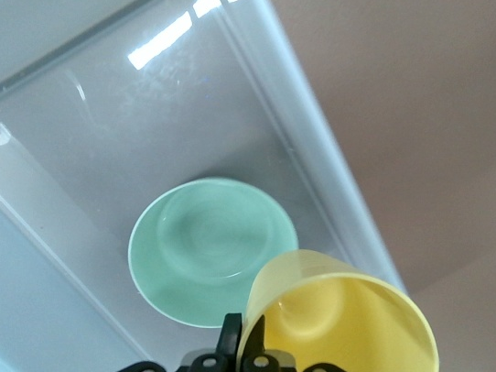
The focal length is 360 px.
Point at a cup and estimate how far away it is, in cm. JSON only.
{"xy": [333, 314], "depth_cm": 21.0}
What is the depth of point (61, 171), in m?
0.27
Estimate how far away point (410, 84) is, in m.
0.28
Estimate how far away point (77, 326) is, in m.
0.29
